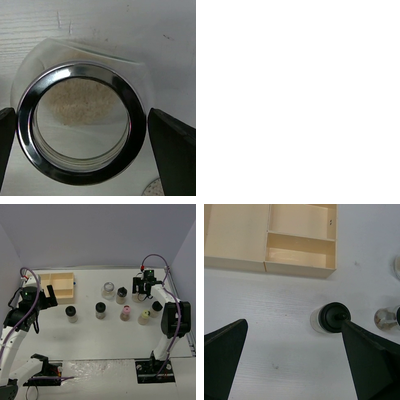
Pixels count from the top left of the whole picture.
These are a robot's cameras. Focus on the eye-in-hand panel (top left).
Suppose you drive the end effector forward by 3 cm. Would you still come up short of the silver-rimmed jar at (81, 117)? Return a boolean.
true
